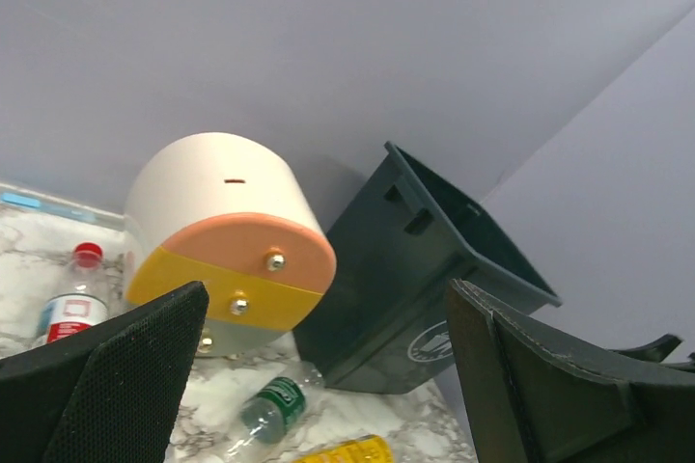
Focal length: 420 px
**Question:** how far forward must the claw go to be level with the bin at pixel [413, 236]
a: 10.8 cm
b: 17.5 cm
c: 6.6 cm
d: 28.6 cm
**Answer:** d: 28.6 cm

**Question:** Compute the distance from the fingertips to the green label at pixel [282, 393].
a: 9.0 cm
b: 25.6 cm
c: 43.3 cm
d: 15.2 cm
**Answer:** c: 43.3 cm

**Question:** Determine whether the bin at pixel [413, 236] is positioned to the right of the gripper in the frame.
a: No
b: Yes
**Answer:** b: Yes

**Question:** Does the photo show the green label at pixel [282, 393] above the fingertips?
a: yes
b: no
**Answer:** b: no

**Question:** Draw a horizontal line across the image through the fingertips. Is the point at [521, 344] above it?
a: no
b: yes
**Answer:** a: no

